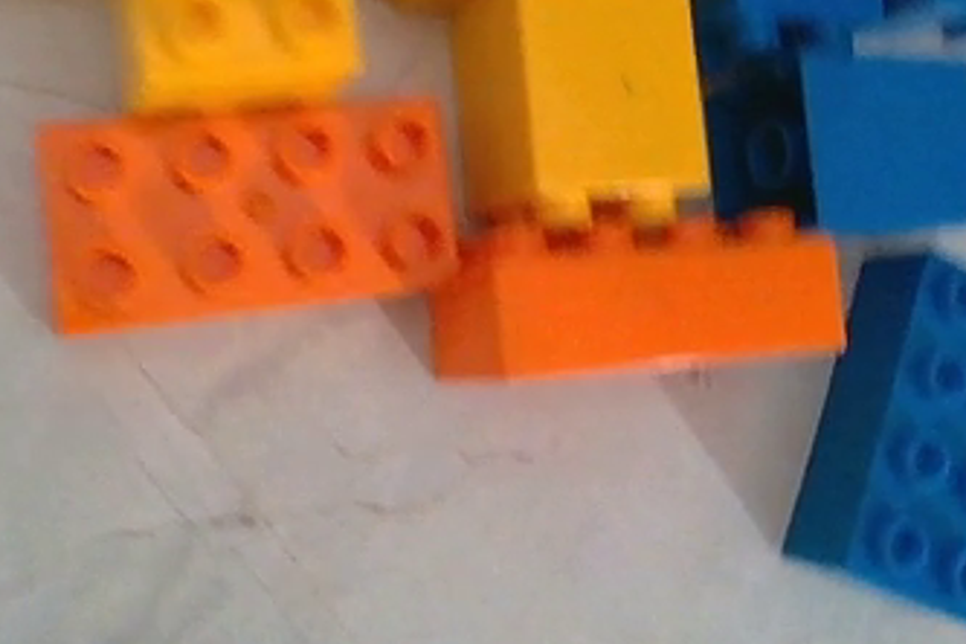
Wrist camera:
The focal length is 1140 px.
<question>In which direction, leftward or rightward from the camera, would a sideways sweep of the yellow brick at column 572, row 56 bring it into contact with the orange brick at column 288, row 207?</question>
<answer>leftward</answer>
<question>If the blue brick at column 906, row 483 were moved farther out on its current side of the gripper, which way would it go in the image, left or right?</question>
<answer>right</answer>
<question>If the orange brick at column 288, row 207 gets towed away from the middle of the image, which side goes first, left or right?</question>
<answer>left</answer>
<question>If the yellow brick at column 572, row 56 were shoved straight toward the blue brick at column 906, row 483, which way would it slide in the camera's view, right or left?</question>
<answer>right</answer>
